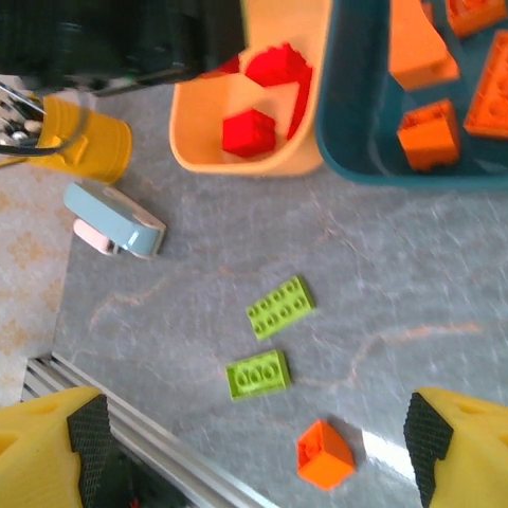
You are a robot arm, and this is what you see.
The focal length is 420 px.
- If this photo were rotated a quarter turn counterclockwise, would the orange brick seen at (325, 455) end up below or above the pale blue-and-pink block seen at (113, 220)?
a) below
b) above
- b)
- For someone facing the camera, would it be right to tell them the pale blue-and-pink block seen at (113, 220) is on their left compared to the orange brick seen at (325, 455)?
a) yes
b) no
- b)
- Someone says the orange brick seen at (325, 455) is farther from the camera than the pale blue-and-pink block seen at (113, 220). Are they right?
a) yes
b) no
- b)
- When painting this scene from back to front, would the orange brick seen at (325, 455) be painted after the pale blue-and-pink block seen at (113, 220)?
a) yes
b) no
- a)
